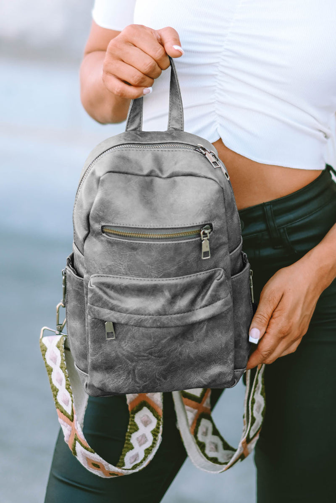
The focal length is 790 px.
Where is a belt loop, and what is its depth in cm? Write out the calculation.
Location: (272, 226)
Edge pixels: (265, 202), (278, 247)
Apparent size = sqrt((278 - 265)^2 + (247 - 202)^2) = 47 px
True size ≈ 5.6 cm
Distance = focal length * true size / apparent size = 790 * 5.6 / 47 = 94.1 cm
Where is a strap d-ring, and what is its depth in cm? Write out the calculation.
Location: (57, 319)
Edge pixels: (59, 302), (59, 333)
Apparent size = 333 - 302 = 31 px
True size ≈ 3.9 cm
Distance = focal length * true size / apparent size = 790 * 3.9 / 31 = 99.4 cm
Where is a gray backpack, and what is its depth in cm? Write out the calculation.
Location: (156, 293)
Edge pixels: (143, 465), (171, 58)
Apparent size = sqrt((171 - 143)^2 + (465 - 58)^2) = 408 px
True size ≈ 44.8 cm
Distance = focal length * true size / apparent size = 790 * 44.8 / 408 = 86.7 cm
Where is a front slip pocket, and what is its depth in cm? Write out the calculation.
Location: (159, 333)
Edge pixels: (88, 341), (232, 325)
Apparent size = sqrt((232 - 88)^2 + (341 - 325)^2) = 145 px
True size ≈ 15.9 cm
Distance = focal length * true size / apparent size = 790 * 15.9 / 145 = 86.6 cm
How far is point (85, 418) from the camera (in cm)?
97.5
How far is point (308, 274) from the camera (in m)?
0.921
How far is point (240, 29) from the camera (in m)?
0.894
